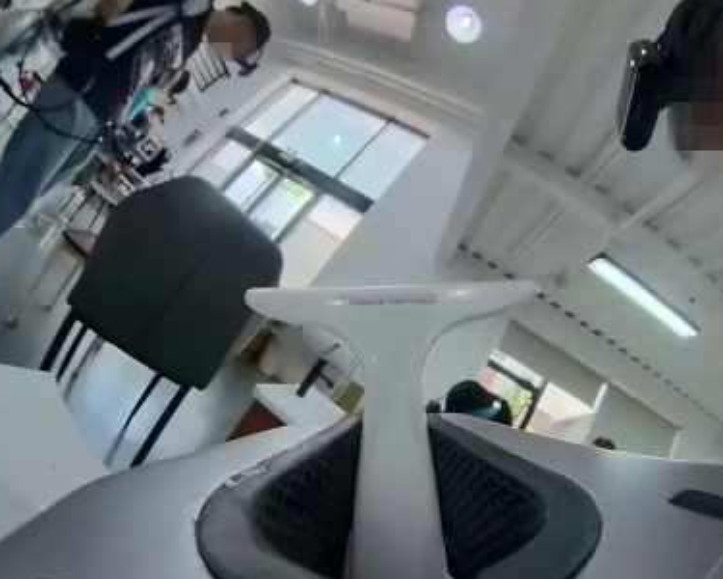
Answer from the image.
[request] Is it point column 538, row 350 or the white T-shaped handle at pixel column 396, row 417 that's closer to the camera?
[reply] the white T-shaped handle at pixel column 396, row 417
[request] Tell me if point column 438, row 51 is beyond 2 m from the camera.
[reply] yes
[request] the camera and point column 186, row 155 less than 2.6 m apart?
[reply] no
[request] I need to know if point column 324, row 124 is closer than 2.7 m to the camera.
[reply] no
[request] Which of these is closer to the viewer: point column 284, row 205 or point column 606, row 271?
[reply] point column 606, row 271
